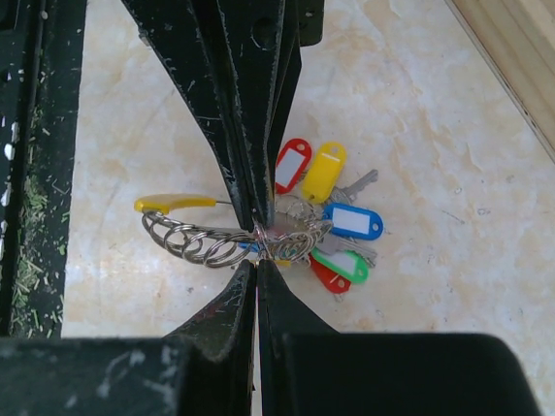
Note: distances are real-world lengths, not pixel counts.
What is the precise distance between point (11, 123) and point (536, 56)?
0.392m

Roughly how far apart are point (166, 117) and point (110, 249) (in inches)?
4.18

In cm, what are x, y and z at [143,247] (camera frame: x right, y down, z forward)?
(-9.5, 2.8, 26.5)

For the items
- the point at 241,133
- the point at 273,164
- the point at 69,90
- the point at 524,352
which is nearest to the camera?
the point at 241,133

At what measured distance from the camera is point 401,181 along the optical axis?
296mm

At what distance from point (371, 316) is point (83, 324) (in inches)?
7.80

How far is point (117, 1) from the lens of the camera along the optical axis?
0.307m

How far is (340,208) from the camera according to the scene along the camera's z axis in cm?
26.9

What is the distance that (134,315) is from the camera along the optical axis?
0.254m

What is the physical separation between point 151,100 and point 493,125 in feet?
0.905

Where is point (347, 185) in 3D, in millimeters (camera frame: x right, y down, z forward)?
(53, -17, 291)

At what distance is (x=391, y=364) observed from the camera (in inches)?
1.28

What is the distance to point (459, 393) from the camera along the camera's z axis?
0.031 metres

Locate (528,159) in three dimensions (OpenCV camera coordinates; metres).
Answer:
(0.205, -0.040, 0.313)

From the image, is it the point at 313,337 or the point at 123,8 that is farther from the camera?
the point at 123,8

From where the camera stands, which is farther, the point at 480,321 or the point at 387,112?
the point at 387,112

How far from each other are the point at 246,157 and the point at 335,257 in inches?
5.81

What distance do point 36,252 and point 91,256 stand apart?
49 mm

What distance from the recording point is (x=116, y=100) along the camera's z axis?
0.287 meters

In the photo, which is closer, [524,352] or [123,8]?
[524,352]

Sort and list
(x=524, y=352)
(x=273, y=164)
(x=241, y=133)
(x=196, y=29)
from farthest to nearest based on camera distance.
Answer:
(x=524, y=352) → (x=273, y=164) → (x=241, y=133) → (x=196, y=29)

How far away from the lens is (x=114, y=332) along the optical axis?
0.250m

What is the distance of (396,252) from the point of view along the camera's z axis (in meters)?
0.284
